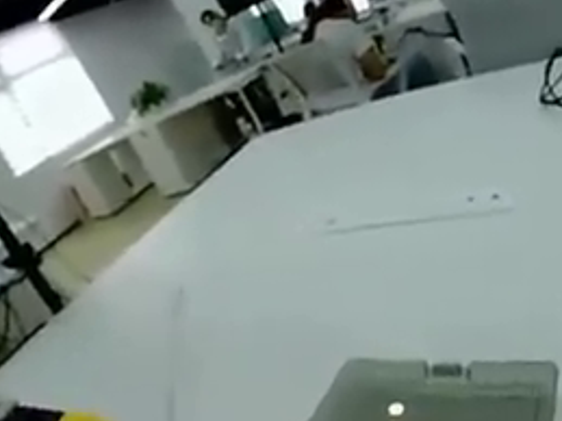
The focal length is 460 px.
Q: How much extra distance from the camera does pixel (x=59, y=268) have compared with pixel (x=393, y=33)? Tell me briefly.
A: Around 1.26 meters deeper.
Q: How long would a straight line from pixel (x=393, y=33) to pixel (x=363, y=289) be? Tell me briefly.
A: Best guess: 2.56 meters.
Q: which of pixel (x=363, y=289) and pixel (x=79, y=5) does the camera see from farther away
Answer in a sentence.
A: Pixel (x=79, y=5) is further away.
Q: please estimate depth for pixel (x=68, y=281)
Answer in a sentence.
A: Pixel (x=68, y=281) sits about 3.48 meters away.
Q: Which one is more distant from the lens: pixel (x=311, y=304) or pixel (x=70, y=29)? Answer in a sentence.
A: I'd go with pixel (x=70, y=29).
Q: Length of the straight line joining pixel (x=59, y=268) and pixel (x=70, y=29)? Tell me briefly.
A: About 3.45 meters, straight-line.
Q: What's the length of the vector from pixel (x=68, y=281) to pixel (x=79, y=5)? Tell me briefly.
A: roughly 4.14 meters
